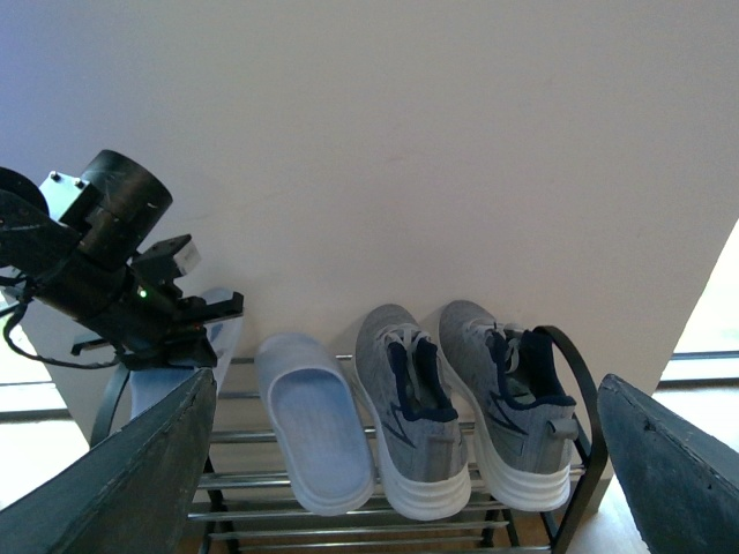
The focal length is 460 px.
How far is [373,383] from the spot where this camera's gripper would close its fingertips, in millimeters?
398

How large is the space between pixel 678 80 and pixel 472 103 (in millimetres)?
222

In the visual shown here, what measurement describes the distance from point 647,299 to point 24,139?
789 millimetres

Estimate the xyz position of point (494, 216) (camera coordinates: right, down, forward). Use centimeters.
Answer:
(15.1, -8.0, 55.5)

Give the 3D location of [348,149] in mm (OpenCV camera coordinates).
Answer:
(-24, -145, 502)

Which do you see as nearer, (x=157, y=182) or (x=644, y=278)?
(x=157, y=182)

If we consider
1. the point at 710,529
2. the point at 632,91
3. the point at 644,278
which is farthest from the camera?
the point at 644,278

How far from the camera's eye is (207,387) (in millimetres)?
94

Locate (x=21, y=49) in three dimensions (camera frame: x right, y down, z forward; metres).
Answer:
(-0.334, -0.224, 0.437)

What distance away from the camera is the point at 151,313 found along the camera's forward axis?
381mm

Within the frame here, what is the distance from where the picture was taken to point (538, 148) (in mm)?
514

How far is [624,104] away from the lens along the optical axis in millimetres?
495

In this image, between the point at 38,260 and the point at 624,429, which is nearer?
the point at 624,429

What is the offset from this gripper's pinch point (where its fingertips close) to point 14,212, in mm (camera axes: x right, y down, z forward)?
(-233, -67, 188)

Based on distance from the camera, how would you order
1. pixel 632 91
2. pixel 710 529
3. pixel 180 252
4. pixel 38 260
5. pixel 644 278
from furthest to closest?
pixel 644 278 → pixel 632 91 → pixel 180 252 → pixel 38 260 → pixel 710 529

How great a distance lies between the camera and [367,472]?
442mm

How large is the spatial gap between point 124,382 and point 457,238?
1.334 ft

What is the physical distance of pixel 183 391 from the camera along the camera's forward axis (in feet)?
0.288

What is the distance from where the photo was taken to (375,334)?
535mm

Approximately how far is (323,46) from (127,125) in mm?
221

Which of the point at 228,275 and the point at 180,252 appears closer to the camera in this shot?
the point at 180,252

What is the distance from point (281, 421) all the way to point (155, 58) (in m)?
0.389

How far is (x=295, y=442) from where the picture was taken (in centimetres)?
47.4

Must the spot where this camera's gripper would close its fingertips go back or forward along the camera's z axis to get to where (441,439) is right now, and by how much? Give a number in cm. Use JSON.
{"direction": "forward", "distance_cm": 27.1}

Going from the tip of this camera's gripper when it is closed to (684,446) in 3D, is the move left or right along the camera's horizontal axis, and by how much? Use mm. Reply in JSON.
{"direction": "right", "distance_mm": 44}

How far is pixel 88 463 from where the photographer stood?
0.069 meters

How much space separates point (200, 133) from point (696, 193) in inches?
23.08
